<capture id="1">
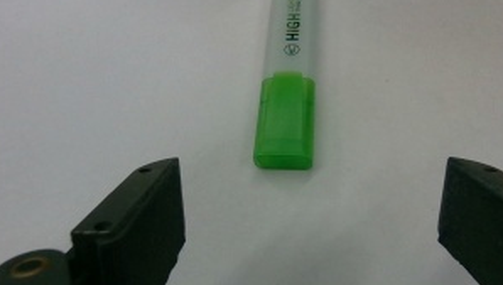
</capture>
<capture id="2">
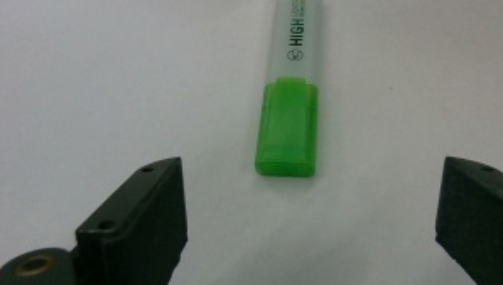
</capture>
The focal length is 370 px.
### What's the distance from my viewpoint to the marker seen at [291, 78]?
The marker seen at [291, 78] sits about 17.0 centimeters away.

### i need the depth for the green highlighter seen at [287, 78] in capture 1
Estimated at 17.1 centimeters.

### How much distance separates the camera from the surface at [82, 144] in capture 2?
It's about 17.8 centimeters away.

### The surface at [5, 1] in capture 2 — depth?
Roughly 25.1 centimeters from the viewpoint.

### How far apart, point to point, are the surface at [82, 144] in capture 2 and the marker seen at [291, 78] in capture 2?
10.2 centimeters

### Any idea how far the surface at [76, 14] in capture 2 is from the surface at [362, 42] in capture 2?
Approximately 17.3 centimeters.

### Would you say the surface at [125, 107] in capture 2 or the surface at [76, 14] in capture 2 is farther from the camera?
the surface at [76, 14] in capture 2

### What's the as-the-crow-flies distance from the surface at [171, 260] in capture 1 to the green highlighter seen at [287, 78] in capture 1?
Best guess: 10.5 centimeters.

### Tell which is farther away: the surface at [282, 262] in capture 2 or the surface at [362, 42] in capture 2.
The surface at [362, 42] in capture 2 lies farther out.

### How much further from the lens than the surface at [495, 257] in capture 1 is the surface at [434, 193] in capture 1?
About 6.9 centimeters.

